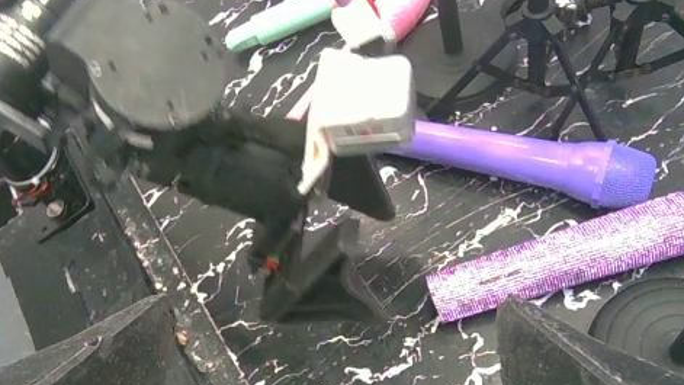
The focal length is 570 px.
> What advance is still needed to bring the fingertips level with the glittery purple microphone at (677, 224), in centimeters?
~16.0 cm
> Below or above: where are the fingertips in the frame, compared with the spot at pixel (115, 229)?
Below
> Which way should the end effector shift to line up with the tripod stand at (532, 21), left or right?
Right
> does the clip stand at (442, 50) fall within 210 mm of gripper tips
No
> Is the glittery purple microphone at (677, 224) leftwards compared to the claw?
No
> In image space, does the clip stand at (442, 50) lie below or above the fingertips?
Above
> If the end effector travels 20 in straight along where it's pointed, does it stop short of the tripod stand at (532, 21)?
No
